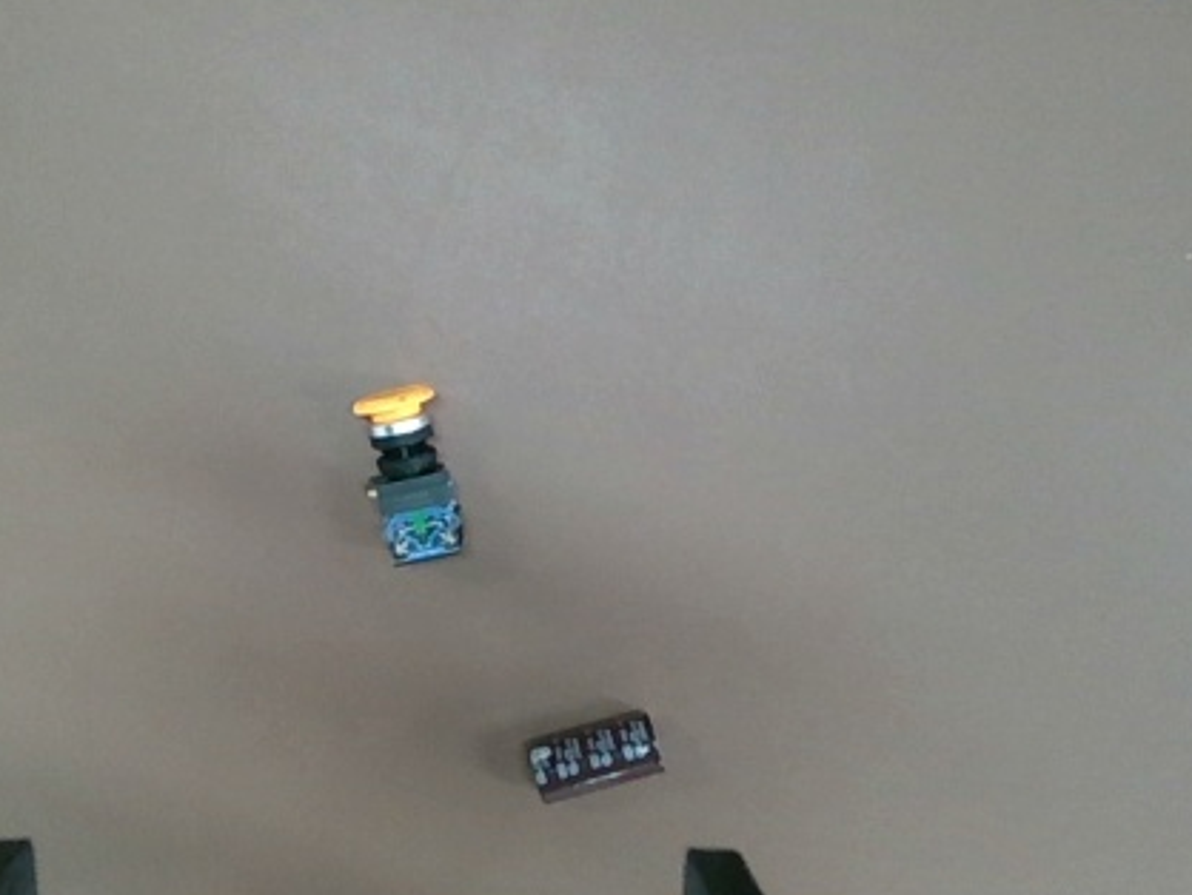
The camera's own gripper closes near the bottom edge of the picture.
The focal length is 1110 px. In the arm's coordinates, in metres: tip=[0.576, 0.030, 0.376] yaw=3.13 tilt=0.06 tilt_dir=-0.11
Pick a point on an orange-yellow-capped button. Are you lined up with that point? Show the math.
Orange-yellow-capped button: at (412, 471)
Where the gripper would land: (459, 517)
Gap right in the image ≈ -0.022 m
Gap up in the image ≈ 0.022 m
Image right, in the arm's axes = (cos(yaw), sin(yaw)) = (cos(3.13), sin(3.13)) = (-1.000, 0.012)
Image up, in the arm's axes = (-sin(yaw), cos(yaw)) = (-0.012, -1.000)
Move = gap right · image right + gap up · image up = -0.022 · (-1.000, 0.012) + 0.022 · (-0.012, -1.000) = (0.022, -0.022) m
Target = tip + move = (0.576, 0.030) + (0.022, -0.022) = (0.598, 0.008) m
Distance to move = √(0.022² + (-0.022)²) = 0.031 m
Lined up (within 0.02 m)? 0.031 ≥ 0.02, so no
